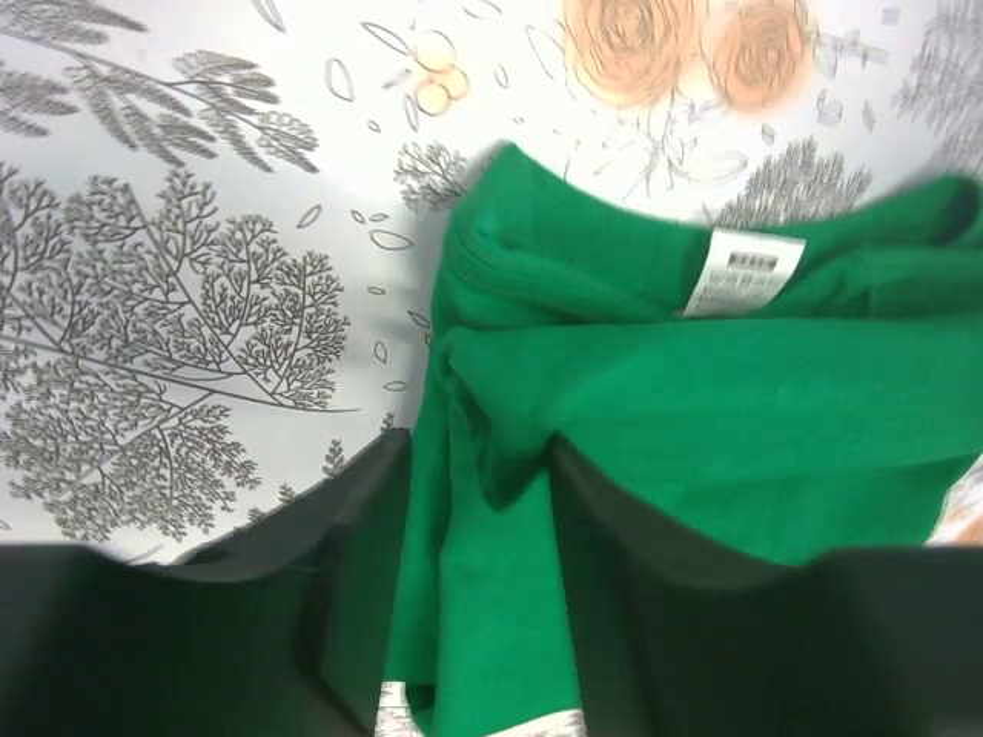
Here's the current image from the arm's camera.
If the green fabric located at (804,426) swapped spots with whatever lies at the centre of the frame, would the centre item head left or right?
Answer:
right
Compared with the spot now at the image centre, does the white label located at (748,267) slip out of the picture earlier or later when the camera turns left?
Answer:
earlier
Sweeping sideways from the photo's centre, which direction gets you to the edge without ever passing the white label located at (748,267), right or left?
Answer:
left
